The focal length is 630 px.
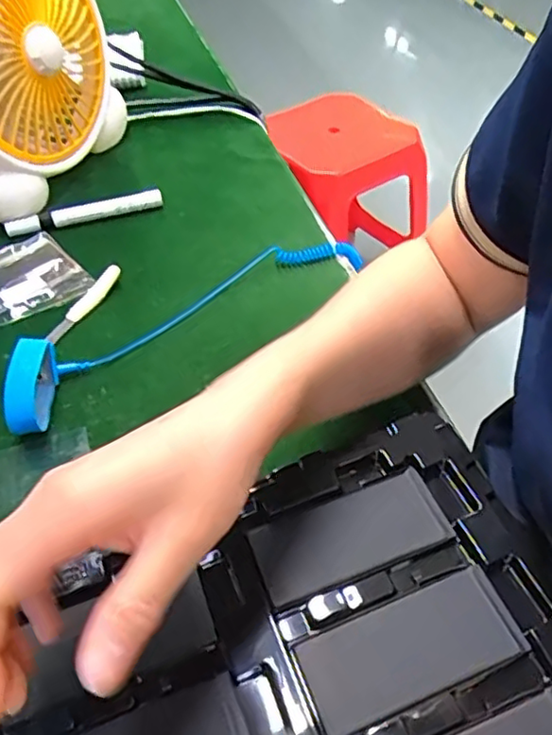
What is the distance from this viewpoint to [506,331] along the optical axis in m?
0.429

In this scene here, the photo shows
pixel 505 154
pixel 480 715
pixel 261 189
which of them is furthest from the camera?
pixel 261 189

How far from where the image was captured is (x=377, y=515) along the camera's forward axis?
0.337 metres

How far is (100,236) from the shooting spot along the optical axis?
572mm

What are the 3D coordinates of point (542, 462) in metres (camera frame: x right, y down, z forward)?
(0.118, 0.042, 0.280)

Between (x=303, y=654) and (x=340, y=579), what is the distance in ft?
0.130

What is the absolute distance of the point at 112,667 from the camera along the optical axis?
21.5 cm

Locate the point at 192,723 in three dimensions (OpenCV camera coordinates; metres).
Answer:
(-0.036, 0.152, 0.272)

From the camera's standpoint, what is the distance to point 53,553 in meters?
0.219

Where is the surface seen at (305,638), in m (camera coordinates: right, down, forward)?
(0.014, 0.126, 0.296)

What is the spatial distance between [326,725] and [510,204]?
0.834ft

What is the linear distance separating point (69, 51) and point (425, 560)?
53.9 cm

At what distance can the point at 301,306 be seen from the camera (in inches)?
19.80

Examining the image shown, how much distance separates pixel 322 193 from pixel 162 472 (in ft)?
3.355

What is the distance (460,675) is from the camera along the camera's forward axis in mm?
282

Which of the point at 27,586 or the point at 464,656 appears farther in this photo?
the point at 464,656

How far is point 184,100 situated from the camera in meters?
0.710

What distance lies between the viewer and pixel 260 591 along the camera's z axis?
31.1cm

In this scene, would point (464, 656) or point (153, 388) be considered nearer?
point (464, 656)

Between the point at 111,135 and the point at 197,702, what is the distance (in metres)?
0.574

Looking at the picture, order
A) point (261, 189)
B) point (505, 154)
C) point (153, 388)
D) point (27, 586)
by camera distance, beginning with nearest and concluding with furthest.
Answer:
point (27, 586), point (505, 154), point (153, 388), point (261, 189)

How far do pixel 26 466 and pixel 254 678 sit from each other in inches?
8.25

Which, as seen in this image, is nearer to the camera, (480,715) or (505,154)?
(480,715)
